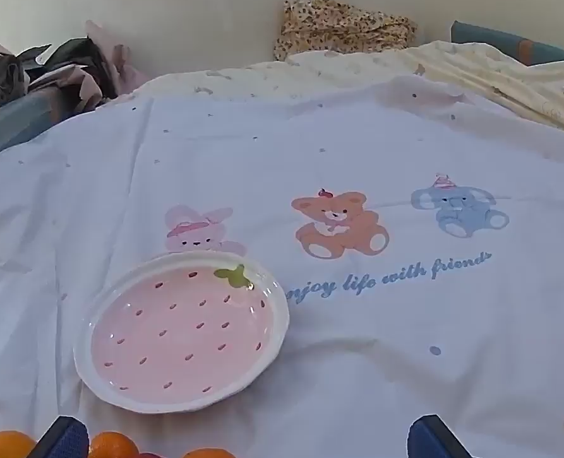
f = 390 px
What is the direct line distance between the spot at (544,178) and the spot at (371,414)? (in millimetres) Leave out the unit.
494
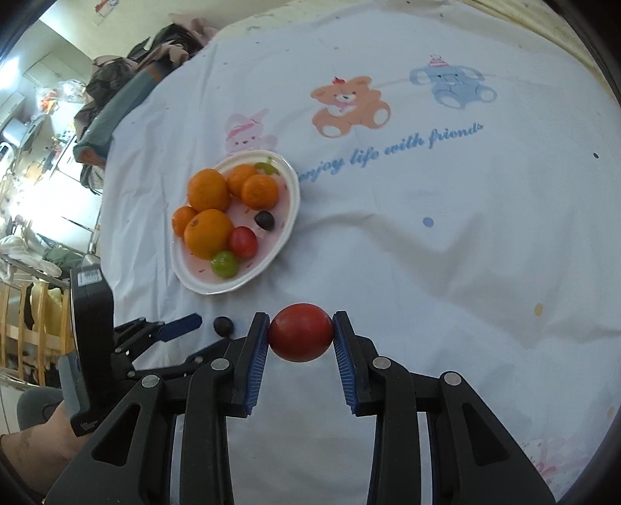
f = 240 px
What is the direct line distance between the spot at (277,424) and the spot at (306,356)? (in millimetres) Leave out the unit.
138
